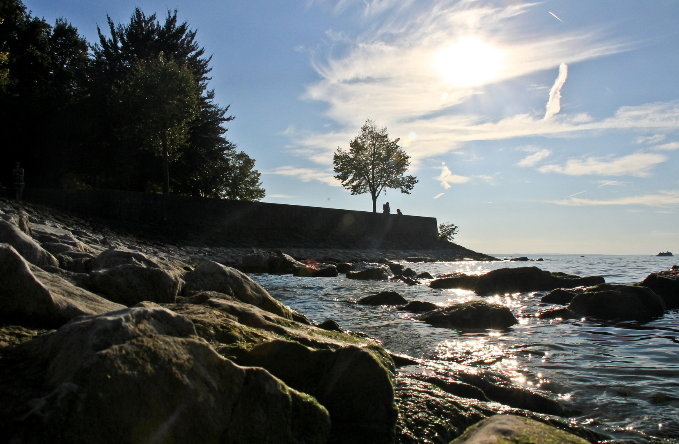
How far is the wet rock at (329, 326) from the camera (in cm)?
438.7
